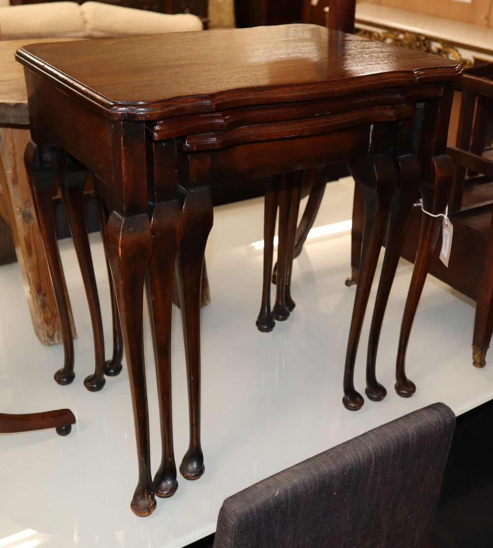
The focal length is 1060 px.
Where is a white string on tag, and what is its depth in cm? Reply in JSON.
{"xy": [432, 215], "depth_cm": 163.4}
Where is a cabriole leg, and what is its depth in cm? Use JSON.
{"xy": [131, 304], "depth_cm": 140.6}
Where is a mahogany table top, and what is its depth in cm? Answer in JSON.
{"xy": [227, 67], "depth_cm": 148.0}
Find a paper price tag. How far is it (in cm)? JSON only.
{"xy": [445, 241], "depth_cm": 167.8}
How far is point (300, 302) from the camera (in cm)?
214.4
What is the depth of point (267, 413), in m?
1.782
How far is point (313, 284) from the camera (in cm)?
222.3
